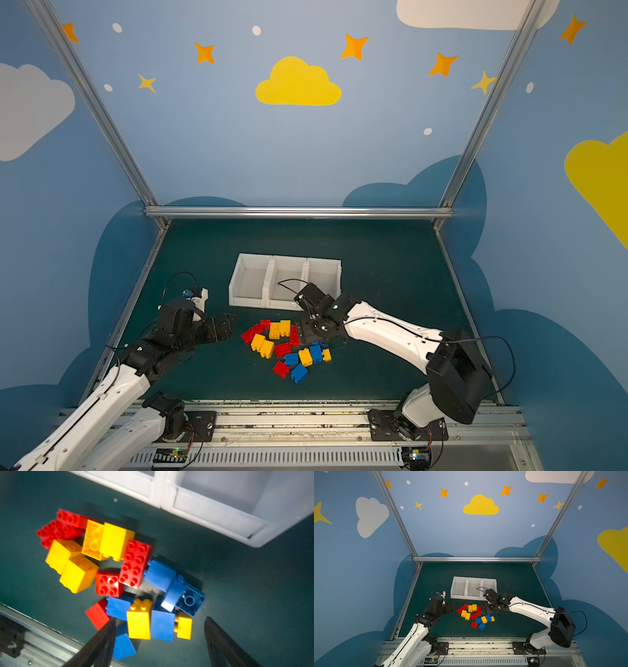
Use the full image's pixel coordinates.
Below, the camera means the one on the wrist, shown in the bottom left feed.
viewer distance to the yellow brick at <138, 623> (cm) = 16
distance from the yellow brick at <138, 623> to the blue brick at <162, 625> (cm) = 3
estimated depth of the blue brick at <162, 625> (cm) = 15
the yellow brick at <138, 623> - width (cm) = 3
